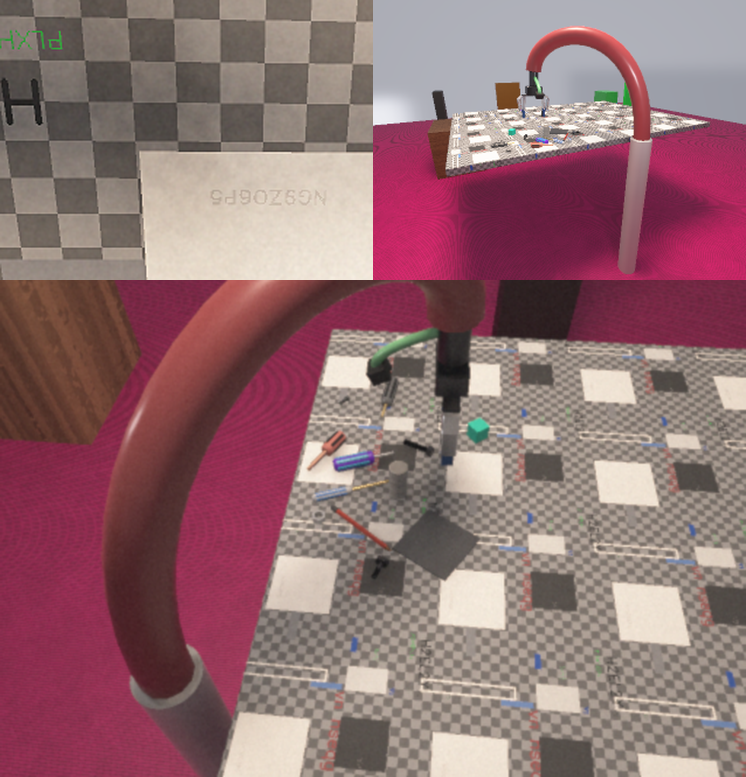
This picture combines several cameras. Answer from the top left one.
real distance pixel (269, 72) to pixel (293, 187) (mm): 37
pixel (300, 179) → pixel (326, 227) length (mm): 18
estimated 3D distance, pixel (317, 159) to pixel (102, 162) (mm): 61
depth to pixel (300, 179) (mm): 218
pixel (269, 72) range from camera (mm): 204
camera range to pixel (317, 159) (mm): 215
